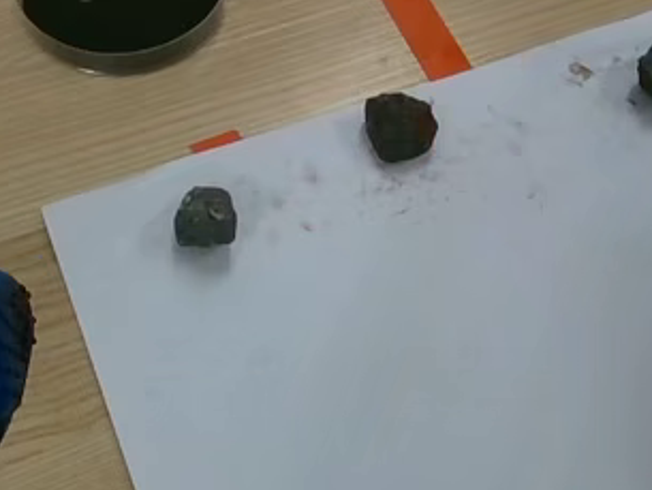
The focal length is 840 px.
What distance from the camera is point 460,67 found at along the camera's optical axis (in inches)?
14.12

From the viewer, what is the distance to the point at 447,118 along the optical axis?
0.34 metres

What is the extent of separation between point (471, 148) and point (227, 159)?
0.10 metres

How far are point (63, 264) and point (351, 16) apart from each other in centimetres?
16.3

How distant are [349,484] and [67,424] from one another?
0.312ft

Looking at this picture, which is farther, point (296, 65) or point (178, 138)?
point (296, 65)

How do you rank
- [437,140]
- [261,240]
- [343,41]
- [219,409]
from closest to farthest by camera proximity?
[219,409]
[261,240]
[437,140]
[343,41]

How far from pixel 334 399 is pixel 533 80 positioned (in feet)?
0.54

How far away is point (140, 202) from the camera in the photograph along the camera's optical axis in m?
0.31

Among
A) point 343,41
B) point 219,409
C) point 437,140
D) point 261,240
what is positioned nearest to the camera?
point 219,409

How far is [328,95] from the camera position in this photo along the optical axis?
0.35 m

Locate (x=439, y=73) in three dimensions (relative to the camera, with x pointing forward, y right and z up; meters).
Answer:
(0.356, 0.046, 0.070)

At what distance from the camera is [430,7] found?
0.37 metres

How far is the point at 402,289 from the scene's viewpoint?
0.31m

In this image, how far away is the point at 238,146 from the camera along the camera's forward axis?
33.0 centimetres

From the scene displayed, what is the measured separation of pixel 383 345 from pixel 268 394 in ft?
0.14

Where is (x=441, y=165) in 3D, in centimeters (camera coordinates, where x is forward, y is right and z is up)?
(33.3, 4.5, 3.0)

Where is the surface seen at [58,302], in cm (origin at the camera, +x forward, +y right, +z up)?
(29.3, -9.4, -2.0)

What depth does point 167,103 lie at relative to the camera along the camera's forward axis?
33.8 cm

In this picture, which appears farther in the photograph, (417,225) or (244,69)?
(244,69)

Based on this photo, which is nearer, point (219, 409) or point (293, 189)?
point (219, 409)

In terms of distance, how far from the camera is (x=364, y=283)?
30.6 centimetres

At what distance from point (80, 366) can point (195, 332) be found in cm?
4.1
